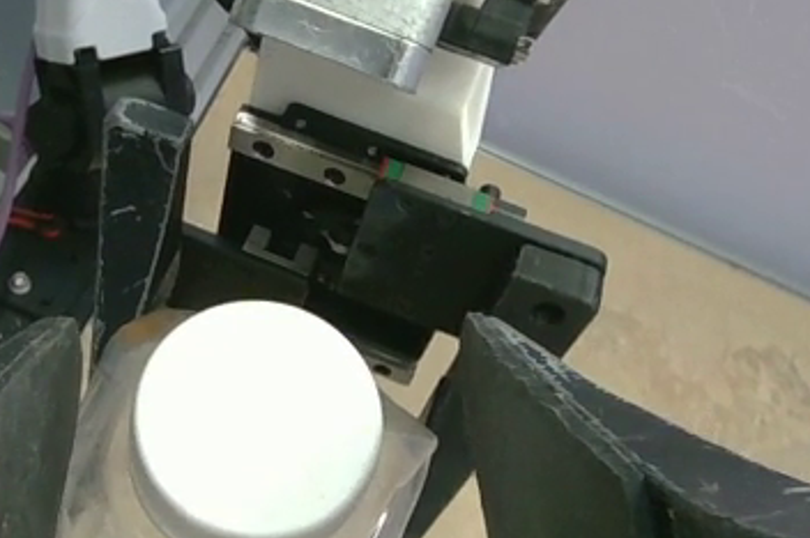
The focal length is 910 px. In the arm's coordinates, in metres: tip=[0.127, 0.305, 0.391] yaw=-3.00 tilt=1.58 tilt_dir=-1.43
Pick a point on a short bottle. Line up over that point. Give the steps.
Short bottle: pixel (247, 479)
Going straight down, the gripper lands at: (269, 336)
Offset right in the image ≈ -0.003 m
Offset up in the image ≈ -0.026 m
Image right, in the arm's axes = (cos(yaw), sin(yaw)) = (cos(-3.00), sin(-3.00)) = (-0.990, -0.141)
Image up, in the arm's axes = (-sin(yaw), cos(yaw)) = (0.141, -0.990)
Move = offset right · image right + offset up · image up = -0.003 · (-0.990, -0.141) + (-0.026) · (0.141, -0.990) = (-0.001, 0.026) m
Target = tip + move = (0.127, 0.305) + (-0.001, 0.026) = (0.126, 0.331) m
Length of the move = √((-0.001)² + 0.026²) = 0.026 m
Lined up before the move (within 0.02 m)? 0.026 ≥ 0.02, so no
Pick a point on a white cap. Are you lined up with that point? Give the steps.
White cap: pixel (256, 408)
Going straight down, the gripper lands at: (269, 336)
Offset right in the image ≈ -0.002 m
Offset up in the image ≈ -0.015 m
Image right, in the arm's axes = (cos(yaw), sin(yaw)) = (cos(-3.00), sin(-3.00)) = (-0.990, -0.141)
Image up, in the arm's axes = (-sin(yaw), cos(yaw)) = (0.141, -0.990)
Move = offset right · image right + offset up · image up = -0.002 · (-0.990, -0.141) + (-0.015) · (0.141, -0.990) = (0.000, 0.015) m
Target = tip + move = (0.127, 0.305) + (0.000, 0.015) = (0.127, 0.320) m
Length of the move = √(0.000² + 0.015²) = 0.015 m
Lined up (within 0.02 m)? 0.015 < 0.02, so yes
